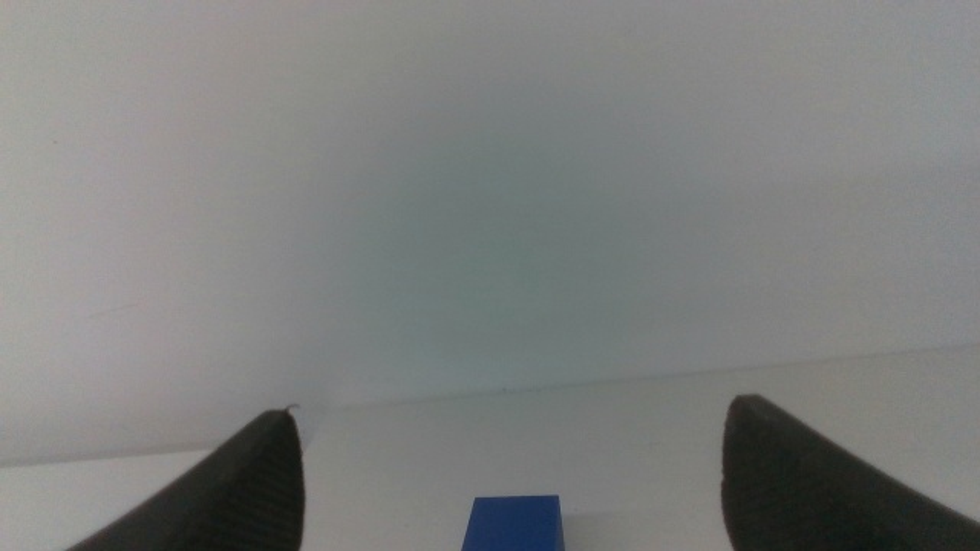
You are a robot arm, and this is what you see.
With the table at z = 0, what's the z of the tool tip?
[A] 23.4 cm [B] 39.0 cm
A
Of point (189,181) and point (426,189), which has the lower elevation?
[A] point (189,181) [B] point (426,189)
B
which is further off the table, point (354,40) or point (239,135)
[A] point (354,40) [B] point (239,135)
A
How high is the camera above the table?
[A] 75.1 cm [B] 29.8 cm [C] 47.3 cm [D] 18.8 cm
B
